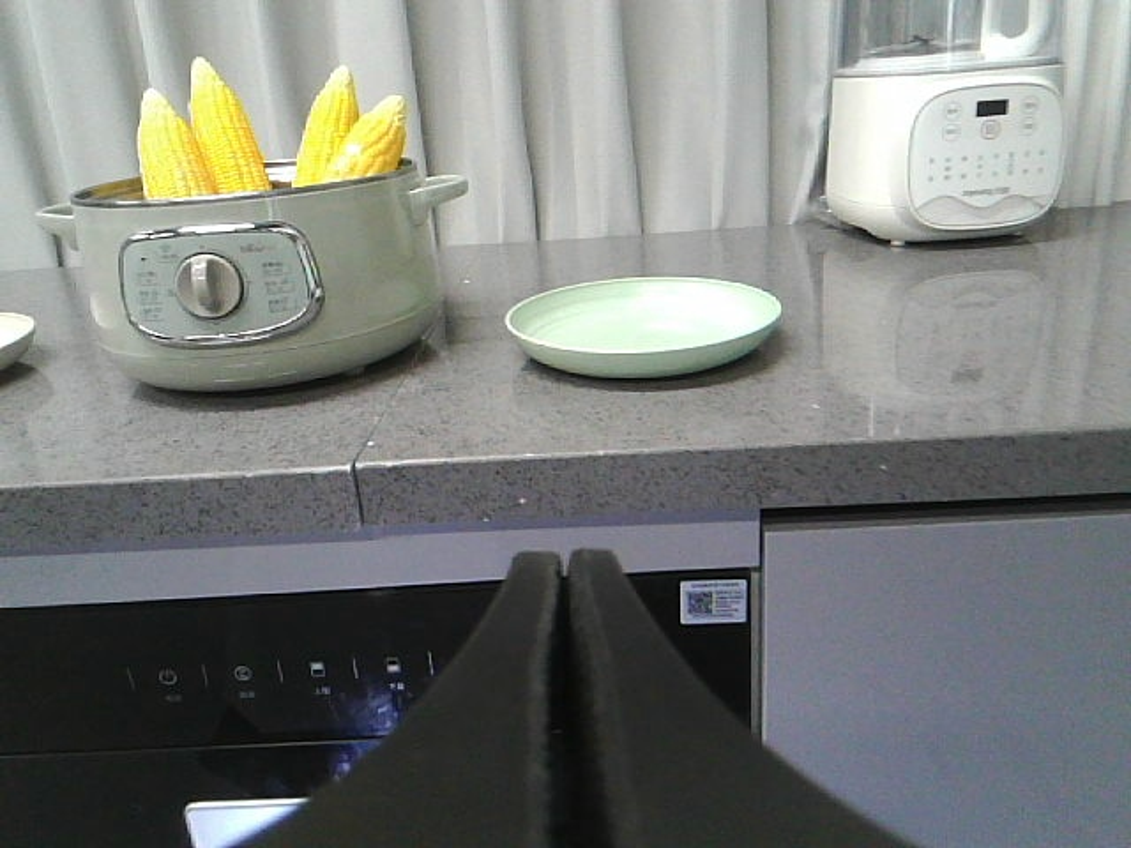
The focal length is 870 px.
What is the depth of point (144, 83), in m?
1.04
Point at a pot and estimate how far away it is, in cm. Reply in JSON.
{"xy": [218, 292], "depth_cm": 53.1}
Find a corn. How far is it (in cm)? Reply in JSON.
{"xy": [221, 124], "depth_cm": 68.8}
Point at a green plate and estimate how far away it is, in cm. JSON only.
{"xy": [633, 325], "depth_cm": 66.6}
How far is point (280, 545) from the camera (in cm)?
50.9
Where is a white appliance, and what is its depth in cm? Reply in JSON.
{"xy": [948, 110], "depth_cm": 81.2}
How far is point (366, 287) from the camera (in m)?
0.58
